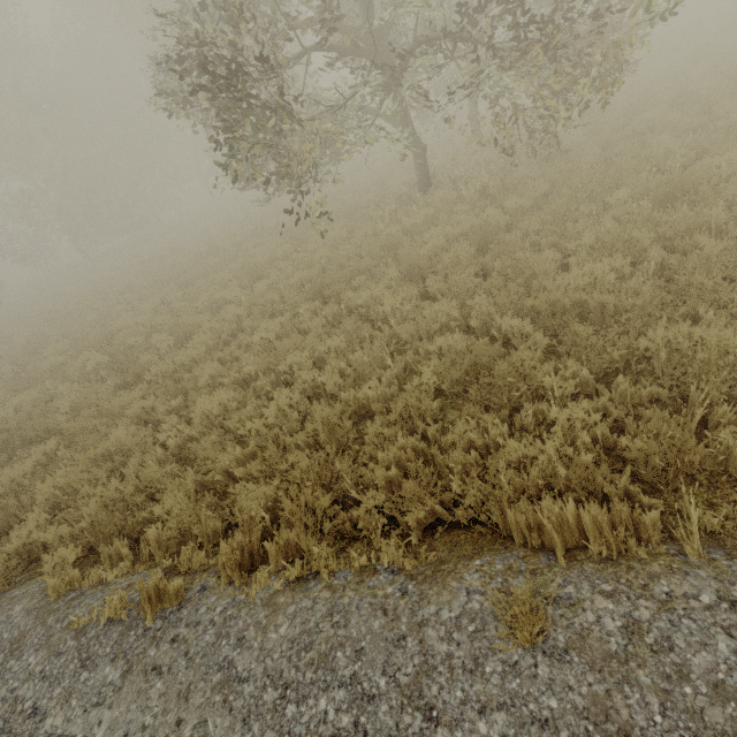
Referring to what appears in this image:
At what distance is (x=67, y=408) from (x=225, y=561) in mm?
7324

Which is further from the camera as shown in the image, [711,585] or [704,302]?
[704,302]

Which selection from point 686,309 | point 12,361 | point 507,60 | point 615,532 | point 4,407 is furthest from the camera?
point 12,361

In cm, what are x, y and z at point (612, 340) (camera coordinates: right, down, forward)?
(282, -33, 427)

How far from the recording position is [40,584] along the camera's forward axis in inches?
172

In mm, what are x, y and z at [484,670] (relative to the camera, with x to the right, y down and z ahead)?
(703, 1836, 2238)

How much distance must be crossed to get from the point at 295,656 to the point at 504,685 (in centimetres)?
143

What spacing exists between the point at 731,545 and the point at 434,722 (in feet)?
7.68

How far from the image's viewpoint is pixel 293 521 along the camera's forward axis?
3.54 meters

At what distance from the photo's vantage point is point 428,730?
212cm

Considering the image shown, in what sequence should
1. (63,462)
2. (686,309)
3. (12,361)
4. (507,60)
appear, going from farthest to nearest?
(12,361) → (507,60) → (63,462) → (686,309)

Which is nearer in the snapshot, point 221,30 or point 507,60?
point 221,30

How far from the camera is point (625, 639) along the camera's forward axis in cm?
215

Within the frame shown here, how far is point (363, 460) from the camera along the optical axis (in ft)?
14.9

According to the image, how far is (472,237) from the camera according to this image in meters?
7.91

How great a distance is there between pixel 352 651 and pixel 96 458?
17.4ft

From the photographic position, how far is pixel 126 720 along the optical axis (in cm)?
271

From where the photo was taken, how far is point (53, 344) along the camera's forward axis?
39.2 feet

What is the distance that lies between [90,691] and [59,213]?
33.2 m

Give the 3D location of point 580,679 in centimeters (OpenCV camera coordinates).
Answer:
(119, 175, 207)

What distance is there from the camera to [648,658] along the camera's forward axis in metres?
2.05

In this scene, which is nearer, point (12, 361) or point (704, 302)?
point (704, 302)
